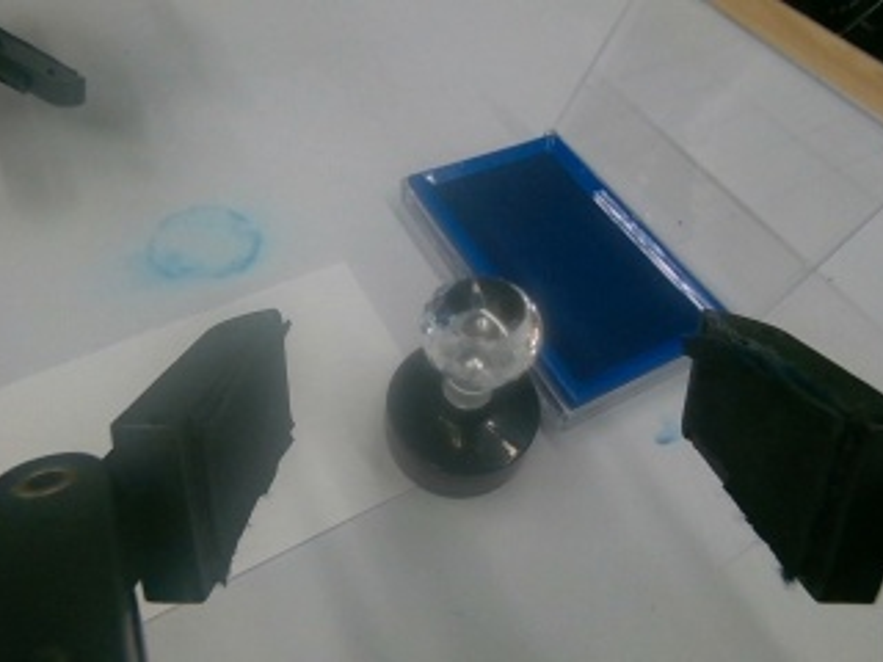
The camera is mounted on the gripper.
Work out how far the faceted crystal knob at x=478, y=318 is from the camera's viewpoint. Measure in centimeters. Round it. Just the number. 16
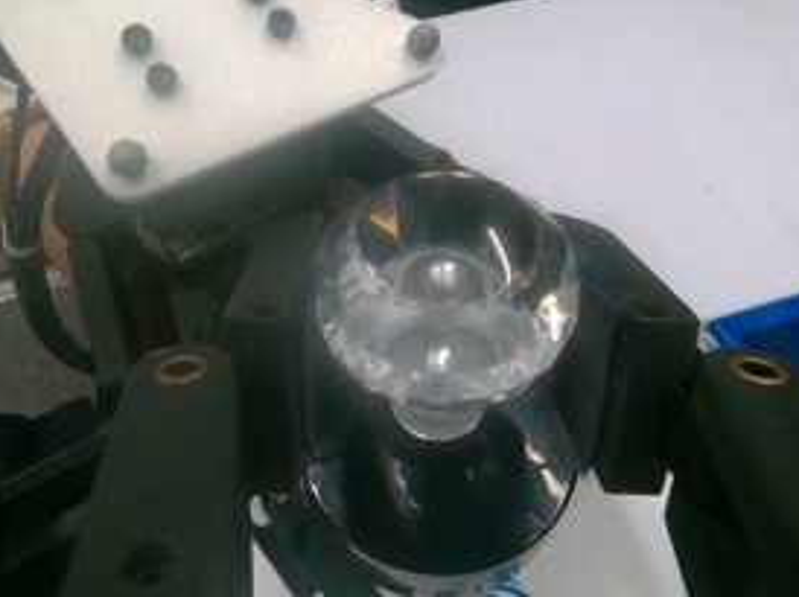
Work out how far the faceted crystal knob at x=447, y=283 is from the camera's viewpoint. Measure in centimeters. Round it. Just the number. 7
